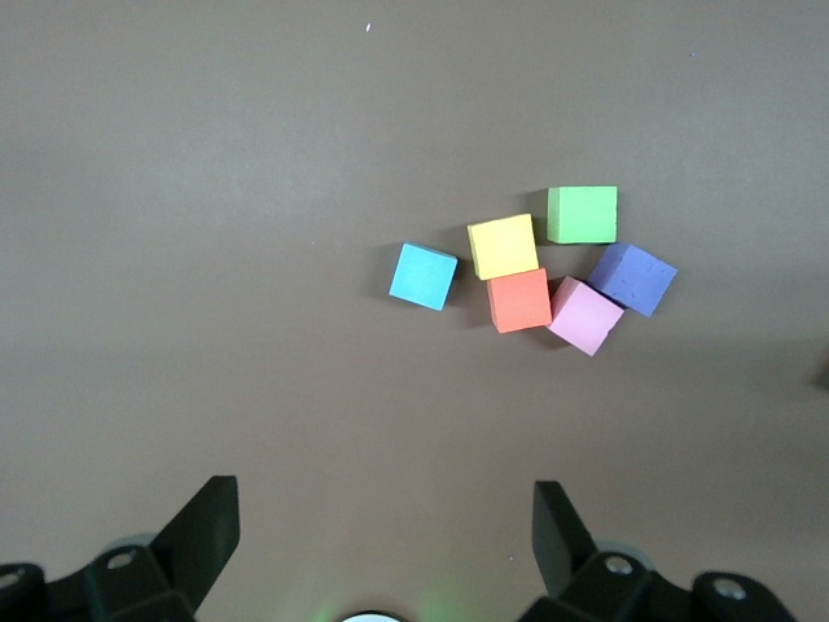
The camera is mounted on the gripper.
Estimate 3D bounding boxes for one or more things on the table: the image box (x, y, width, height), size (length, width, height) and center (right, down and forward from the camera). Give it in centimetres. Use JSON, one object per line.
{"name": "green cube", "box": [548, 187, 69, 57], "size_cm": [6.6, 5.7, 5.8], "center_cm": [18.0, -10.7, 56.0]}
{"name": "light blue cube", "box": [588, 244, 89, 73], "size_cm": [7.2, 6.1, 5.9], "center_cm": [24.1, -4.0, 57.0]}

